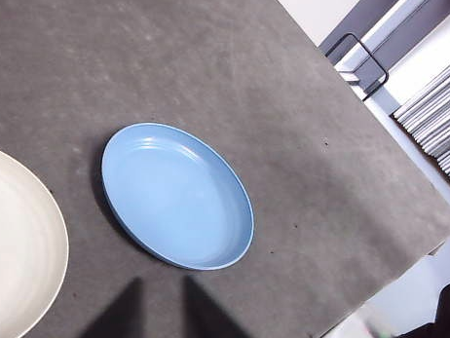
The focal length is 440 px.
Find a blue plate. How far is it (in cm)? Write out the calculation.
Position in the image: (177, 197)
Edge pixels: (109, 140), (243, 253)
Size in pixels = √((243 − 109)² + (253 − 140)²) = 175 px
Physical size ≈ 19.5 cm
Depth = focal length × physical size / size in pixels = 440 × 19.5 / 175 = 49.0 cm
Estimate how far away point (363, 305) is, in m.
0.584
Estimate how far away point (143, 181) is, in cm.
50.7
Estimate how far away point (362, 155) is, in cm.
85.6
